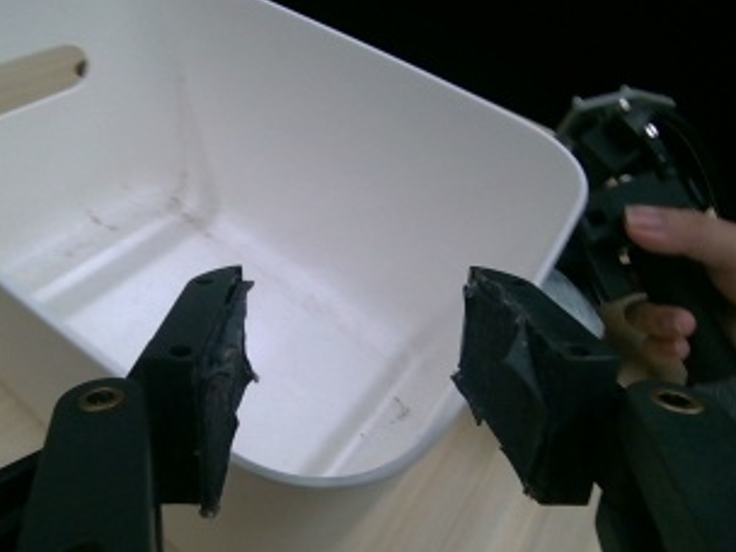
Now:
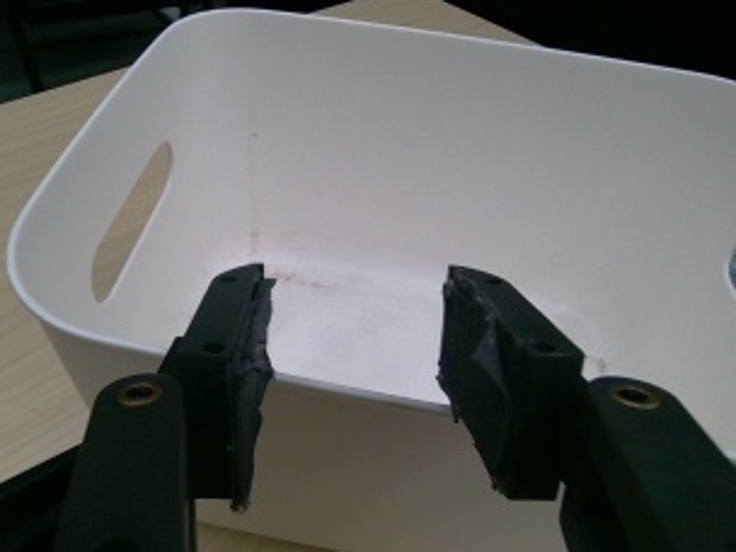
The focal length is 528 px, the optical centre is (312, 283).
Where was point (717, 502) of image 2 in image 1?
on the gripper
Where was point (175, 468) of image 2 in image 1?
on the gripper
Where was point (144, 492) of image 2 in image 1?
on the gripper
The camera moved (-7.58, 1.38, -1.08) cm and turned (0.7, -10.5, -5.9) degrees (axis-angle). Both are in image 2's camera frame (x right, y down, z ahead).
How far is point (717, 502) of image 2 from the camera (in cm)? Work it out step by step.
Same point in image 1: it moves with the camera, so can't triangulate
Depth ≈ 5.1 cm
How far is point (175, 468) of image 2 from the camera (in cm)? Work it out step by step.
Same point in image 1: it moves with the camera, so can't triangulate
Depth ≈ 5.6 cm
